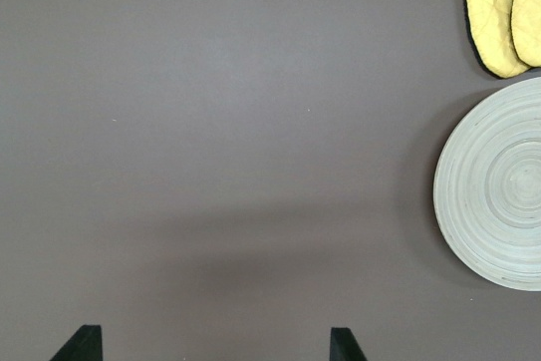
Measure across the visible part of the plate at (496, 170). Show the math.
Physical span ~ 26.6 cm
Edge pixels: (495, 93), (495, 282)
Apparent span = 282 - 93 = 189 px
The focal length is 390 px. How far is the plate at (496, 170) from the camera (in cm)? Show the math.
Distance = focal length * physical span / apparent span = 390 * 26.6 / 189 = 54.9 cm
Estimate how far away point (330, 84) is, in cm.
54.6
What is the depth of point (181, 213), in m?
0.575
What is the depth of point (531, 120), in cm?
52.6
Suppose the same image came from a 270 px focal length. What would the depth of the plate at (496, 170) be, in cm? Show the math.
Distance = focal length * physical span / apparent span = 270 * 26.6 / 189 = 38.0 cm
